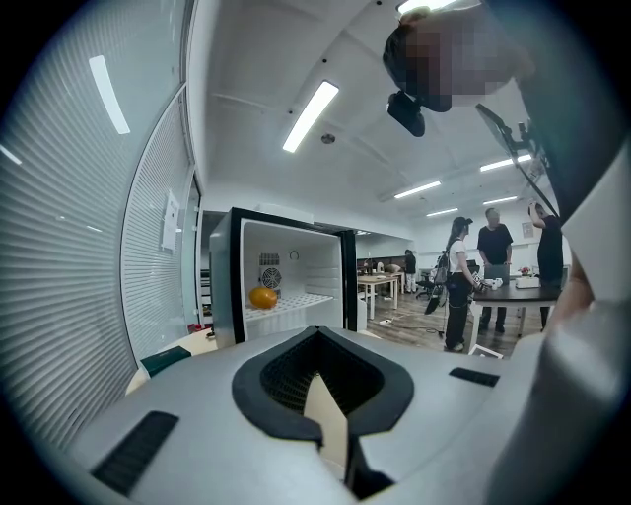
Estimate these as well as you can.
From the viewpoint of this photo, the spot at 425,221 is 16.9 feet away.
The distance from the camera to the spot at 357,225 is 13.1 feet.
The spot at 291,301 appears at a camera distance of 1.7 feet.
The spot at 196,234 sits 6.8 feet from the camera.
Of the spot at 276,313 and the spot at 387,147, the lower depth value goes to the spot at 276,313.
